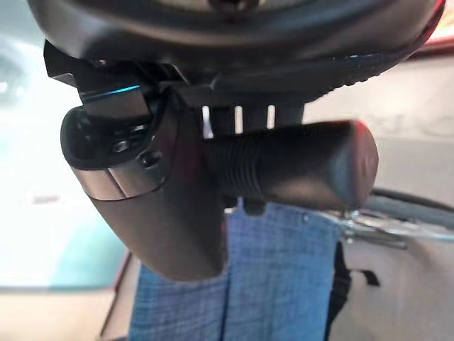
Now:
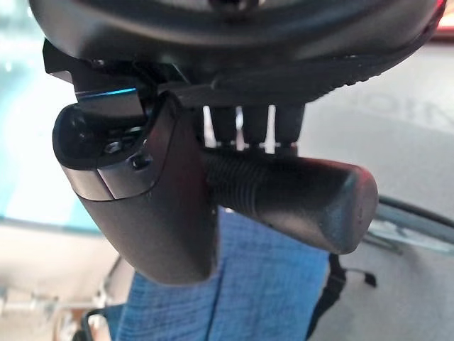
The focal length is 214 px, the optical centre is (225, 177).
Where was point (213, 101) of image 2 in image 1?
on the gripper
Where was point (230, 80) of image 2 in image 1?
on the gripper
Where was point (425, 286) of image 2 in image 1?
[364, 257]
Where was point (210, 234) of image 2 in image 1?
on the gripper
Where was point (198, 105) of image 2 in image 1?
on the gripper
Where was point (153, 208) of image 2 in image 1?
on the gripper
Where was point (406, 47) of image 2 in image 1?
on the gripper
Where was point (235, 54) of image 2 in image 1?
on the gripper
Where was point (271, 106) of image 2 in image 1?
on the gripper
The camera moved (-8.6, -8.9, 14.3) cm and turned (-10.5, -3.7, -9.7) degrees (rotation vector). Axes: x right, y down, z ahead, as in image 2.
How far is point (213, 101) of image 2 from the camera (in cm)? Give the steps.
Match in image 1: it moves with the camera, so can't triangulate
Estimated depth ≈ 7.5 cm
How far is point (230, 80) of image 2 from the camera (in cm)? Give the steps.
Match in image 1: it moves with the camera, so can't triangulate
Estimated depth ≈ 5.9 cm
